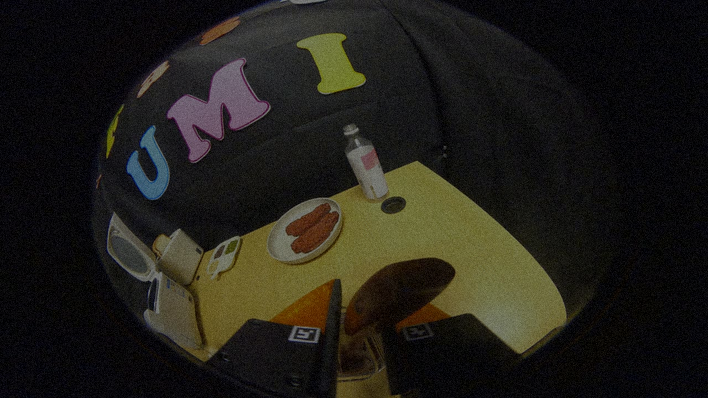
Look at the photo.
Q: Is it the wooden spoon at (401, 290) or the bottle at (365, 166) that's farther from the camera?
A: the bottle
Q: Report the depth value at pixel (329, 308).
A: 9.3 cm
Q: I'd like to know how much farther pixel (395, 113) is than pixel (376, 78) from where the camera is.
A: 9.3 cm
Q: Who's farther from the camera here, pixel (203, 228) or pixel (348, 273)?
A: pixel (203, 228)
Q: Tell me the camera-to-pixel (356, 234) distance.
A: 35.6 cm
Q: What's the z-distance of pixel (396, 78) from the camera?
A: 51.4 cm
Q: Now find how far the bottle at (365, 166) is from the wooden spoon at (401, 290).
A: 33.3 cm
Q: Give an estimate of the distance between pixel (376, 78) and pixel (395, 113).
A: 17.6 cm
